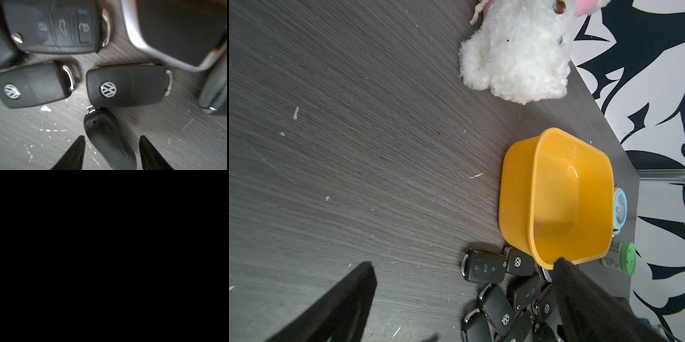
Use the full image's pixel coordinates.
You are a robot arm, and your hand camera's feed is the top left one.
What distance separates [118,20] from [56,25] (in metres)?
0.044

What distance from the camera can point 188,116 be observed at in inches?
3.75

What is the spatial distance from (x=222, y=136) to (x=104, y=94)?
13.3cm

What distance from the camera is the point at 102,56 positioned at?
0.084 meters

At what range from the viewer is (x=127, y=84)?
7.2cm

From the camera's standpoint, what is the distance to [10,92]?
0.271 feet

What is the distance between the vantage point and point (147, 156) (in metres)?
0.073

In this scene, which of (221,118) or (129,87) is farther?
(221,118)

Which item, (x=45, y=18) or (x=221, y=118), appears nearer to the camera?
(x=45, y=18)

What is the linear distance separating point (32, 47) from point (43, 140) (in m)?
0.112

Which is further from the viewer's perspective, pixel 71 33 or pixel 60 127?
pixel 60 127

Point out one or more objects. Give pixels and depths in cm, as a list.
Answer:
- rounded black car key (107,141): 8.8 cm

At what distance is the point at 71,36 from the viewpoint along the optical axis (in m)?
0.065

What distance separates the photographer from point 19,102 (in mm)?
86

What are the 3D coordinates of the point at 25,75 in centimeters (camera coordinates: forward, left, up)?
(7.8, 7.0, 0.7)

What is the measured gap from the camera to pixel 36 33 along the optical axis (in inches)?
2.60

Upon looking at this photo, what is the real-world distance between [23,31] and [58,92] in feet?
0.151

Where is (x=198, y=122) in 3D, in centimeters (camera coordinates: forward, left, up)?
(9.7, -8.8, -3.7)
